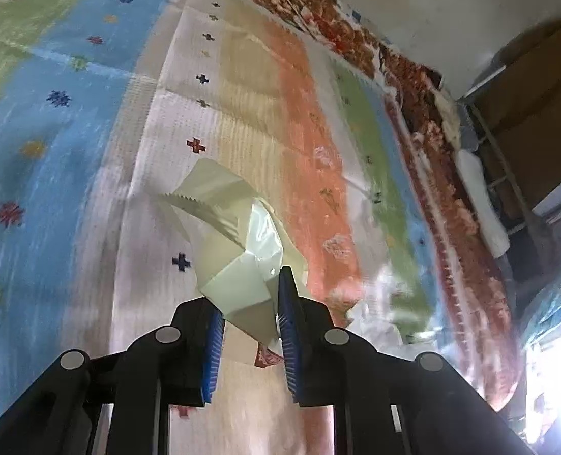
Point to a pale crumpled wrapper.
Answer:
(231, 233)

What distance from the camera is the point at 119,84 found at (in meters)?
0.258

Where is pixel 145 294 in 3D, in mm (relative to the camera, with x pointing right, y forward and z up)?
(-98, 211, -51)

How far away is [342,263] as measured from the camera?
37.3 centimetres

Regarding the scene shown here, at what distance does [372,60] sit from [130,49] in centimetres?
77.4

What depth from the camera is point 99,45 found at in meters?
0.257

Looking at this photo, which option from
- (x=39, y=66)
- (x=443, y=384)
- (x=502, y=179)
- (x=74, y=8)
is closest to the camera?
(x=443, y=384)

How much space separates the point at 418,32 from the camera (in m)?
0.912

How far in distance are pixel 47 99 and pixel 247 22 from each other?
0.416 m

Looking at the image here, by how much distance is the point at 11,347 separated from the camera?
0.131 meters

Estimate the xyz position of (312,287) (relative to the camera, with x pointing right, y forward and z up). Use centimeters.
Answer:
(3.5, 32.8, -6.4)

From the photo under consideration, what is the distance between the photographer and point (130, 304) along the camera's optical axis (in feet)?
0.656

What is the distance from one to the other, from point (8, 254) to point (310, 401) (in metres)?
0.204

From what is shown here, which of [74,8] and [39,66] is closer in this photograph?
[39,66]

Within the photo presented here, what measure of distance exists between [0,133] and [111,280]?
15.3 cm

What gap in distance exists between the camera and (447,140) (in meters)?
1.003

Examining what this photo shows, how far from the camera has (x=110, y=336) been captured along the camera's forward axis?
180 mm

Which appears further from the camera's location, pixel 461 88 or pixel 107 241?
pixel 461 88
